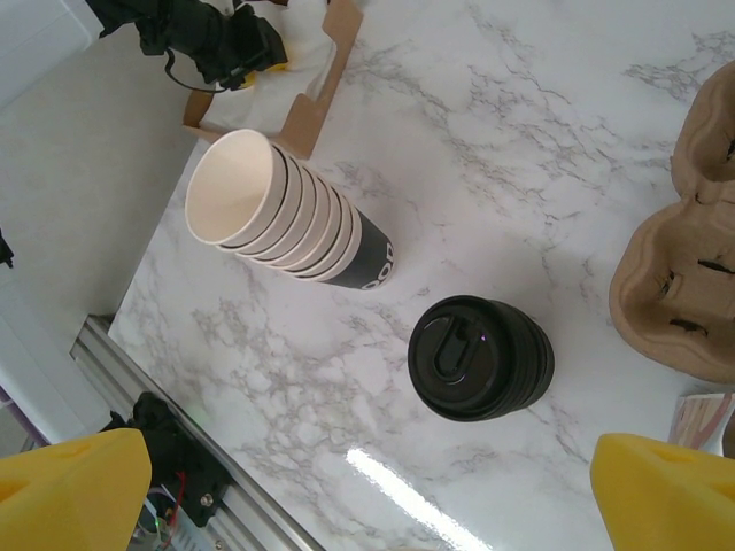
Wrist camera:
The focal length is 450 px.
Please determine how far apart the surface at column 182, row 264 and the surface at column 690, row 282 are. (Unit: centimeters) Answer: 60.3
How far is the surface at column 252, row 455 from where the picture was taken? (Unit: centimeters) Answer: 51.8
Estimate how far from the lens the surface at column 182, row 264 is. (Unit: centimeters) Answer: 65.5
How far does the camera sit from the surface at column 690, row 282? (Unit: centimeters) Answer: 31.7
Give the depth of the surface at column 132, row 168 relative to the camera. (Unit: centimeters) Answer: 70.1
